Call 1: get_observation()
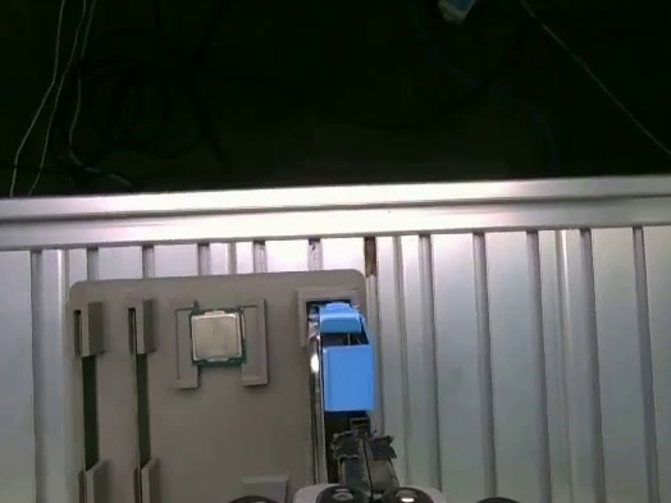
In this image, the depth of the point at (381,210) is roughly 37 centimeters.
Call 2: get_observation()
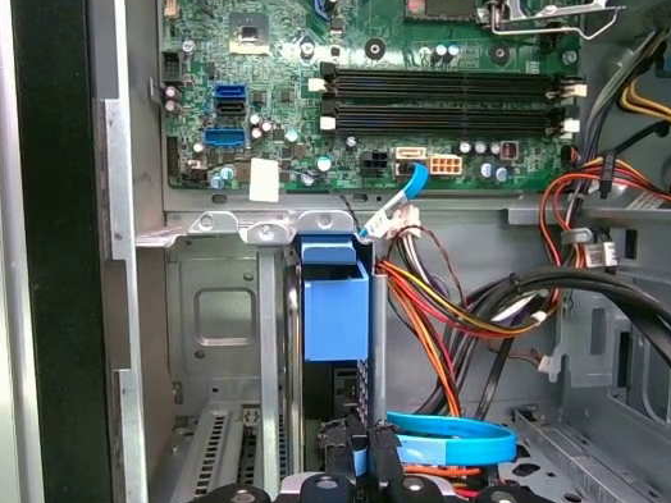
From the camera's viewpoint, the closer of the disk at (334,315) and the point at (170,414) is the disk at (334,315).
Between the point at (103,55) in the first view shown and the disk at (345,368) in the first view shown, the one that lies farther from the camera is the point at (103,55) in the first view shown.
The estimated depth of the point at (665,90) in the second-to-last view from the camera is 123 centimeters.
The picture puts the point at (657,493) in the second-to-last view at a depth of 37 centimeters.
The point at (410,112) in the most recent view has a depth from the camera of 30 centimeters.
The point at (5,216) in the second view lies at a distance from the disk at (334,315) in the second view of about 25 centimeters.
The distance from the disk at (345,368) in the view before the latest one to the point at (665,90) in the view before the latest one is 137 centimeters.
